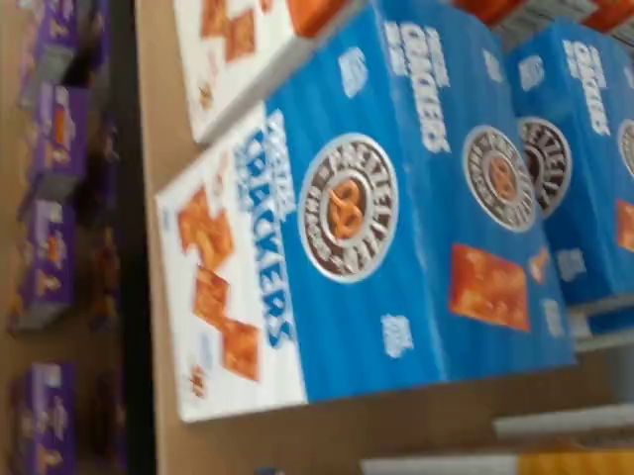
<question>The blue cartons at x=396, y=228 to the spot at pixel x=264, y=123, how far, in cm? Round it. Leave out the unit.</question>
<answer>10</answer>
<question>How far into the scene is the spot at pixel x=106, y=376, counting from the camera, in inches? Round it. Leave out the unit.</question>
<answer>35</answer>
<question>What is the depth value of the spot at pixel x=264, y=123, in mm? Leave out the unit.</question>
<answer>274</answer>
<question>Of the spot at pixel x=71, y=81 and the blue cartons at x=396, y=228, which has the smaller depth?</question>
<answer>blue cartons at x=396, y=228</answer>
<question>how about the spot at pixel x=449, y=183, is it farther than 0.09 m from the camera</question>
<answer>Yes</answer>
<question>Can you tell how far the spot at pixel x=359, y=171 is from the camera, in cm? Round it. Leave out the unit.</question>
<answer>22</answer>
